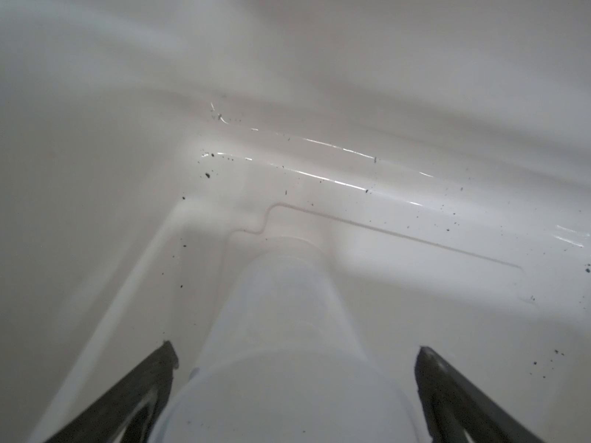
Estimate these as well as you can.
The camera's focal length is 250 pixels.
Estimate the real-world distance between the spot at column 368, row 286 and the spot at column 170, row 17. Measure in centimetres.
18.4 centimetres
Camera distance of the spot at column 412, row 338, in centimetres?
17.0 centimetres
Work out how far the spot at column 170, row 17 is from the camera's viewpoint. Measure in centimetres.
13.1 centimetres
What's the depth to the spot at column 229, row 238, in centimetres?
15.4 centimetres
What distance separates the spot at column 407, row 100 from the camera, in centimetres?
14.2 centimetres
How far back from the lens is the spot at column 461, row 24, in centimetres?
13.6 centimetres
